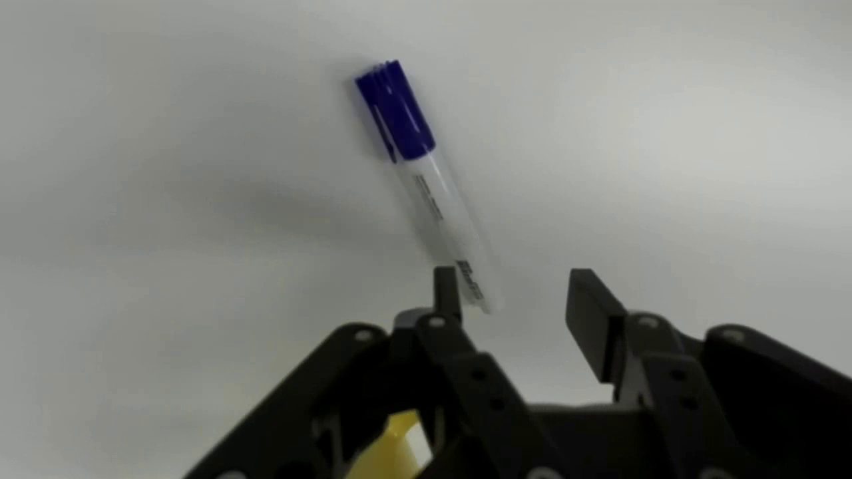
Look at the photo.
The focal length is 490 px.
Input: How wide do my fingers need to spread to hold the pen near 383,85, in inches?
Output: about 0.7 in
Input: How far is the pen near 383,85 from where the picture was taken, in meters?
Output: about 0.194 m
